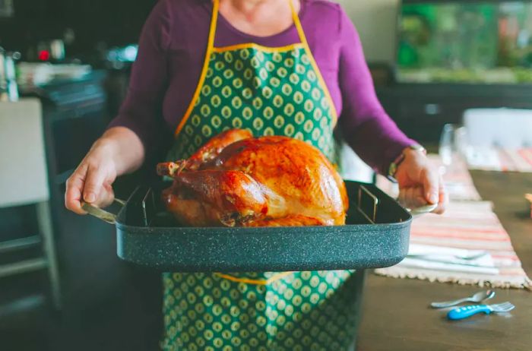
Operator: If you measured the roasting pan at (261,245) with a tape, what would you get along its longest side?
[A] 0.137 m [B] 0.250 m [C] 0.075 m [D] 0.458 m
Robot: D
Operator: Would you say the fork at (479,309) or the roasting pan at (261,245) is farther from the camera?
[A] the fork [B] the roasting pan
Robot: A
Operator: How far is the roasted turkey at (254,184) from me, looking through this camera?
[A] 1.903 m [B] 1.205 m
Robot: B
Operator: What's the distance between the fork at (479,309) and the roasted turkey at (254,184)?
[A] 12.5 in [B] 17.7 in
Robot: B
